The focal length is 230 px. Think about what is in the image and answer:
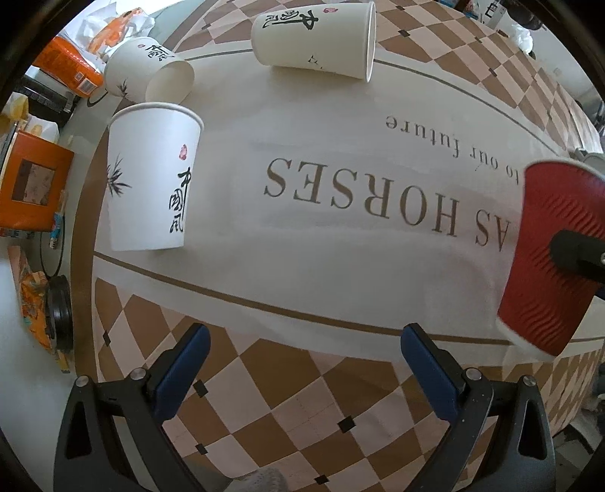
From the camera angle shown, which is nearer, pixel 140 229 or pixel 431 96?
pixel 140 229

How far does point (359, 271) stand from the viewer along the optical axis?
149 mm

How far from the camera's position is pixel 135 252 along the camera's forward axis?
0.532ft

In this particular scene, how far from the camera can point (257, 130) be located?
0.513 ft

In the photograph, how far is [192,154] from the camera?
133 millimetres

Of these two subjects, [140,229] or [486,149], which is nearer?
[140,229]

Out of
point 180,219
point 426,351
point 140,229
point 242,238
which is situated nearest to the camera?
point 426,351

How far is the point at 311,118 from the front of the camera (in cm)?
15.4

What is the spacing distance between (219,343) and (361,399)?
115 millimetres

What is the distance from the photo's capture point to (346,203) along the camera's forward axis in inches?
5.94

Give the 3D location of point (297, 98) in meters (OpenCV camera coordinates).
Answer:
(-0.006, -0.126, 0.155)

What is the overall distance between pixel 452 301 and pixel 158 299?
0.747ft

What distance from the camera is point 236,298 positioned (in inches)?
6.09

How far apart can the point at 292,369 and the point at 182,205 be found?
0.134 metres

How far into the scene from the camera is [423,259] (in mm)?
146

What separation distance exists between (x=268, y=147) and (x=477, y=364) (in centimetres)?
24.4

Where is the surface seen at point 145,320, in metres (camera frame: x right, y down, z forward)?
(-0.136, 0.055, 0.160)

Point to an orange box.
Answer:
[32,186]
